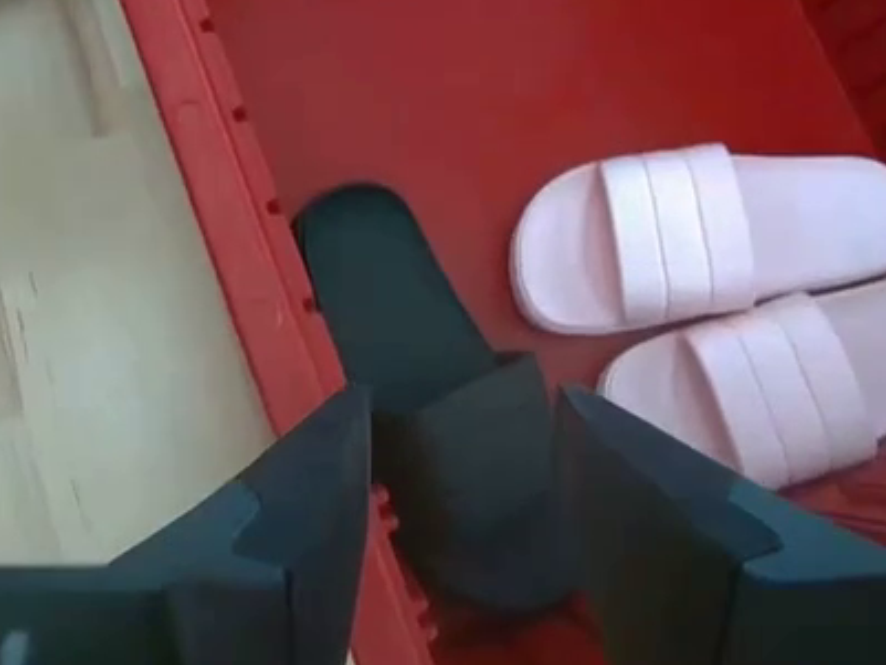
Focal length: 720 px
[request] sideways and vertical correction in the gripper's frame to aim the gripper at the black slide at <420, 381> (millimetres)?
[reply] Go 3 millimetres to the left and 118 millimetres down.
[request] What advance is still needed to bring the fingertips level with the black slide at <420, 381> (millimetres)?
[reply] Around 226 millimetres to go.
